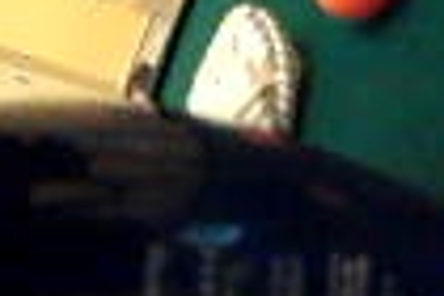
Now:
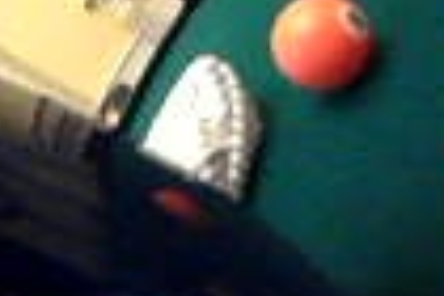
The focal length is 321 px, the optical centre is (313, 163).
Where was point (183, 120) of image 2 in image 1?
[228, 64]
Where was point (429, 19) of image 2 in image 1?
out of view
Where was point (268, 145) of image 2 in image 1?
[310, 77]
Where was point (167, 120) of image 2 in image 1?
[208, 71]
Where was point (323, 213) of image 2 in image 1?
[373, 126]
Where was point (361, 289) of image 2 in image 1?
[418, 184]
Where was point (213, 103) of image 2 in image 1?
[255, 44]
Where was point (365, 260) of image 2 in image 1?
[419, 158]
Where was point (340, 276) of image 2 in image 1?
[397, 177]
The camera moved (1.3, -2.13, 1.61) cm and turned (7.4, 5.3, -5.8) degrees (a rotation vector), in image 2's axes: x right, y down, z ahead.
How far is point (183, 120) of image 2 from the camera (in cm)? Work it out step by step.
Same point in image 1: (228, 64)
Lens distortion: too large to triangulate
Depth by eye ≈ 22.8 cm
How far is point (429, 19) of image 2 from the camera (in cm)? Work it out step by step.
Same point in image 1: out of view, so can't triangulate
Depth by eye ≈ 17.5 cm
